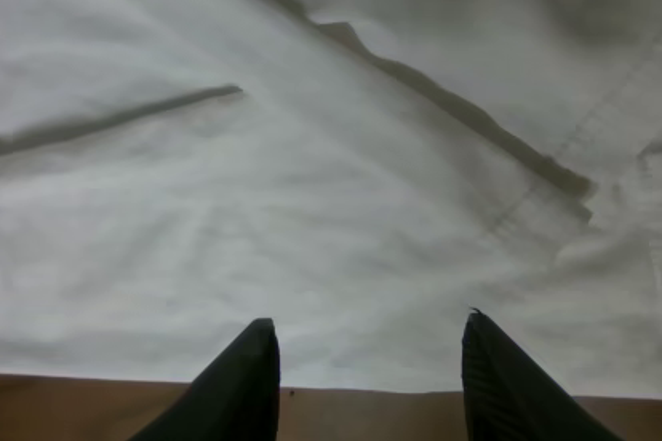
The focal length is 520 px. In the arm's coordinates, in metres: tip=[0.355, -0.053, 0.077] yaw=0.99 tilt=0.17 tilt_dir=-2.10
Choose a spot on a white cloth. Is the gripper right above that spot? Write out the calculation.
White cloth: pixel (176, 206)
Going straight down, the gripper lands at: (412, 164)
Offset right in the image ≈ -0.091 m
Offset up in the image ≈ -0.029 m
Image right, in the arm's axes = (cos(yaw), sin(yaw)) = (cos(0.99), sin(0.99)) = (0.549, 0.836)
Image up, in the arm's axes = (-sin(yaw), cos(yaw)) = (-0.836, 0.549)
Move = offset right · image right + offset up · image up = -0.091 · (0.549, 0.836) + (-0.029) · (-0.836, 0.549) = (-0.026, -0.092) m
New position = tip + move = (0.355, -0.053) + (-0.026, -0.092) = (0.329, -0.145) m
Length of the move = √((-0.026)² + (-0.092)²) = 0.096 m
Lined up (within 0.02 m)? 0.096 ≥ 0.02, so no
